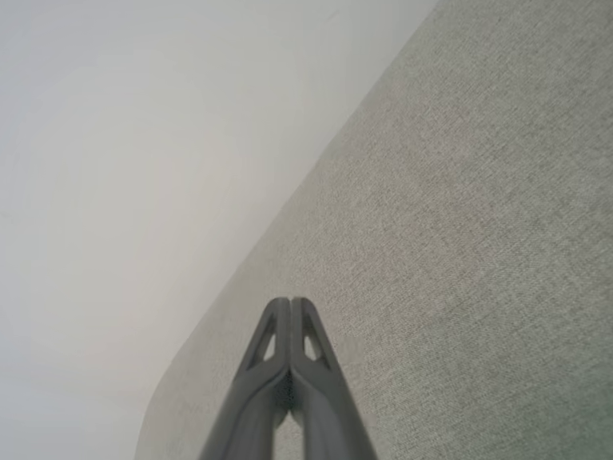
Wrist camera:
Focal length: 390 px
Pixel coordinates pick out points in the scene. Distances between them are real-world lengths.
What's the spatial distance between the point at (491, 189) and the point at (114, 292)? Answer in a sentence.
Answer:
Taking depth into account, the point at (491, 189) and the point at (114, 292) are 65.5 centimeters apart.
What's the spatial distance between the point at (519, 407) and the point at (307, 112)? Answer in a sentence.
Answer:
Taking depth into account, the point at (519, 407) and the point at (307, 112) are 48.2 centimeters apart.
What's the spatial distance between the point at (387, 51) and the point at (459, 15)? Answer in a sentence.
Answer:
Taking depth into account, the point at (387, 51) and the point at (459, 15) are 26.9 centimeters apart.
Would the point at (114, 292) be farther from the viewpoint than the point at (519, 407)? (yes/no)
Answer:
Yes.
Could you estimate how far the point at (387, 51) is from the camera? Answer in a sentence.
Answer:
The range from the camera to the point at (387, 51) is 52.5 centimeters.
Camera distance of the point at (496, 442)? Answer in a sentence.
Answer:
The distance between the lens and the point at (496, 442) is 13.8 centimeters.
